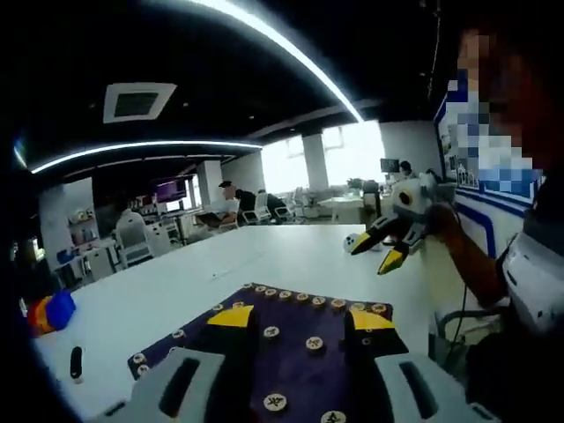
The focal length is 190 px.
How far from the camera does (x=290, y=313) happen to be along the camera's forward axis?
0.342m

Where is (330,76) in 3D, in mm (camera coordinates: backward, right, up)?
(-2057, 528, 2247)

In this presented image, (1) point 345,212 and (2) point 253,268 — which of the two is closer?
(2) point 253,268

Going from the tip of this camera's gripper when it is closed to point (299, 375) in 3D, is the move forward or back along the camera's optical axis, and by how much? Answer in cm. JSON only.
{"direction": "forward", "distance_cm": 6.8}

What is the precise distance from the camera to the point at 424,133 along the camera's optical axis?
11.112 ft

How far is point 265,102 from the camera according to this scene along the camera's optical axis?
2.998m

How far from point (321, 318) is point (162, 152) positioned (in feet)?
18.383

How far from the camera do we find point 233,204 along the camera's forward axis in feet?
8.387

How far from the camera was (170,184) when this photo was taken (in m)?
2.648

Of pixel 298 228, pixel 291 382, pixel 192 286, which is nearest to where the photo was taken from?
pixel 291 382

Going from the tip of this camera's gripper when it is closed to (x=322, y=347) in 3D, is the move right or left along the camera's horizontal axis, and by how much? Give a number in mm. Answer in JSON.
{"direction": "right", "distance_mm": 45}

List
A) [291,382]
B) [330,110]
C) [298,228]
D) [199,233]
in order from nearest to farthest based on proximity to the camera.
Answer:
[291,382] < [298,228] < [199,233] < [330,110]

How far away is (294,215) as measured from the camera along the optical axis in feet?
16.236

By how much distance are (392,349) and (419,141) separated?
5107mm

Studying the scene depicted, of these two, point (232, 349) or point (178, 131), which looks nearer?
point (232, 349)

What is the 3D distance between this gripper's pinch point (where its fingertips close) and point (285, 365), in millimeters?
174

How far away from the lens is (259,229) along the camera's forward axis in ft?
3.950

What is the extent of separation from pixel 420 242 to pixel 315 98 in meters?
3.930

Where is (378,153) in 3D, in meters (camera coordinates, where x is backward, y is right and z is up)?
(-4.177, 2.132, 1.883)

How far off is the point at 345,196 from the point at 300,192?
225.6 centimetres

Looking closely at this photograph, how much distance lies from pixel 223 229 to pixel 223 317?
2.458m

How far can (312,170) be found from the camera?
5128 mm

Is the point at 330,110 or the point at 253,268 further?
the point at 330,110

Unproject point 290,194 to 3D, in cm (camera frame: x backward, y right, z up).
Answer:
(-496.7, -13.4, 88.5)

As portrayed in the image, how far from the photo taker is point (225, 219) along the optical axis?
2.347 metres

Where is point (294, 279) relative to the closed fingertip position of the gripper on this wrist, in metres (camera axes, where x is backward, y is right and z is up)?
(-0.360, 0.001, -0.090)

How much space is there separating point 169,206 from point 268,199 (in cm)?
220.2
